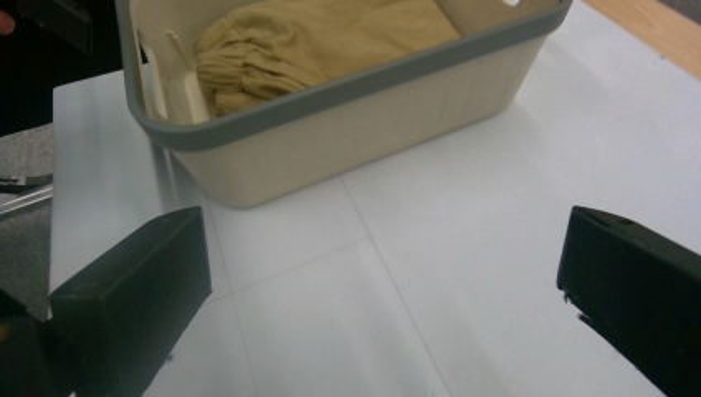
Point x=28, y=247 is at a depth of 100.6 cm.
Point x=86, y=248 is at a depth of 23.8 cm.
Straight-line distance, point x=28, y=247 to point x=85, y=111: 99.9 cm.
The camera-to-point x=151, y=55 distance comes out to 25.8 cm.
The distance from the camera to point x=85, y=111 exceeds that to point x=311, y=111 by 12.1 cm.
